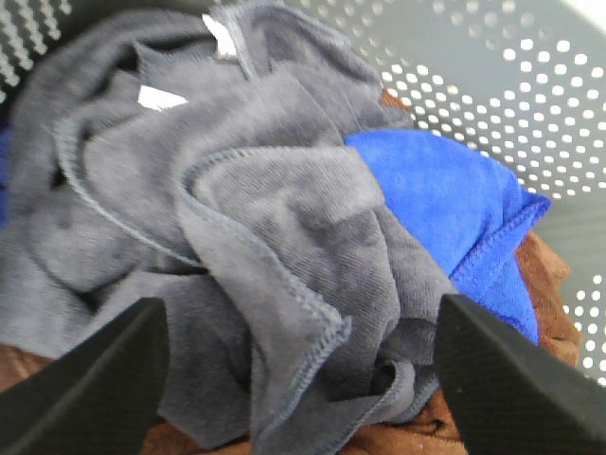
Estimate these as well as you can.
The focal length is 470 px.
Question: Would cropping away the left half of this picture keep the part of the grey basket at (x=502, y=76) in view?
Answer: yes

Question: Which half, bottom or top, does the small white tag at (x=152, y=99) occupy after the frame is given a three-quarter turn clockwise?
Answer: bottom

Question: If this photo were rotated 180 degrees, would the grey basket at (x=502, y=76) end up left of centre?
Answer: yes

